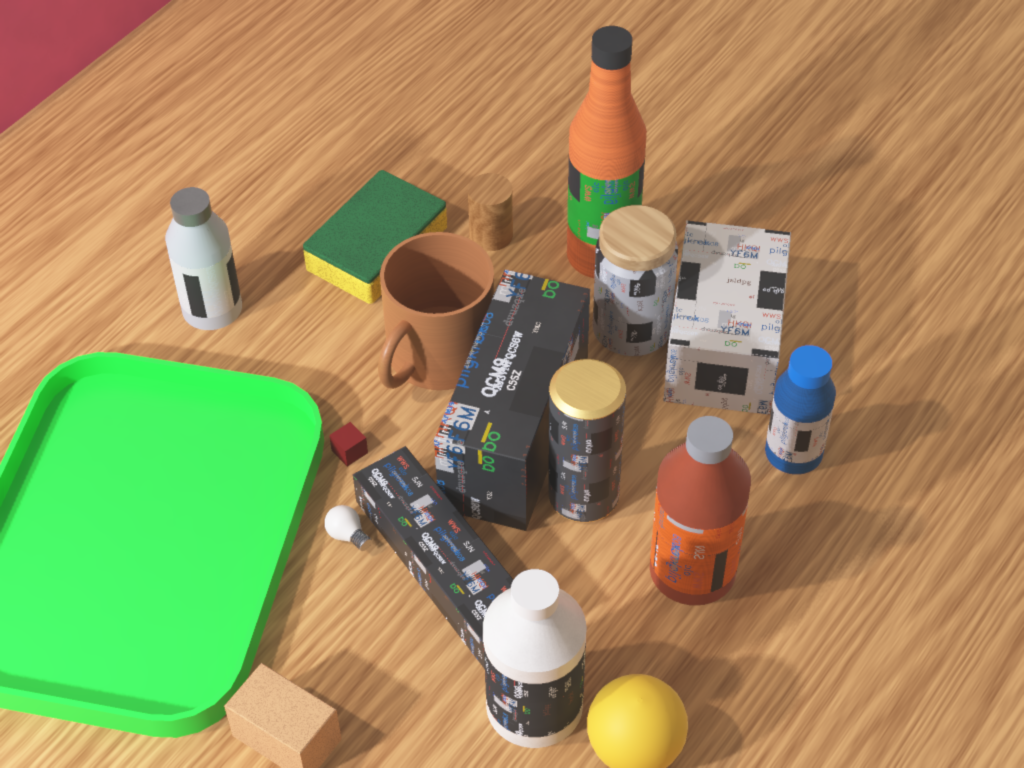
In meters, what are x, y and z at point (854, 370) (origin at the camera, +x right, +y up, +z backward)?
(0.270, 0.011, -1.434)

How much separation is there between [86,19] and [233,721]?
721 mm

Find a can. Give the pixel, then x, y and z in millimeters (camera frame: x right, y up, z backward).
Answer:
[585,439], at (51, -39, -1261)

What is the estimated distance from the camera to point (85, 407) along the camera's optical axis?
1.41 metres

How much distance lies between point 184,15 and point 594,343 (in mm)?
551

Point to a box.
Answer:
(433, 542)

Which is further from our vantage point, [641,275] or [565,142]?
[565,142]

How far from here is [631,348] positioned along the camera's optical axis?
56.30 inches

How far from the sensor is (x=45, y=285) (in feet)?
4.91

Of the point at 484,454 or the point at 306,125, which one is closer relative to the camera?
the point at 484,454

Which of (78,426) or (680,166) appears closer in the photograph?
(78,426)

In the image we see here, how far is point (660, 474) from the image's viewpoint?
1.23m

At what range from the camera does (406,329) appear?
4.481ft

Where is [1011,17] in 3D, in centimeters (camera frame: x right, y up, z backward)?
(46.6, 34.2, -169.6)

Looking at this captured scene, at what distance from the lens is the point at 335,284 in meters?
1.49

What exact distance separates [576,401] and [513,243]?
1.008ft

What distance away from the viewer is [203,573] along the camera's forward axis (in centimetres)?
131.8

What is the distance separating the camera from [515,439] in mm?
1284

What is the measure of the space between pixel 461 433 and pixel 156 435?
26.1cm
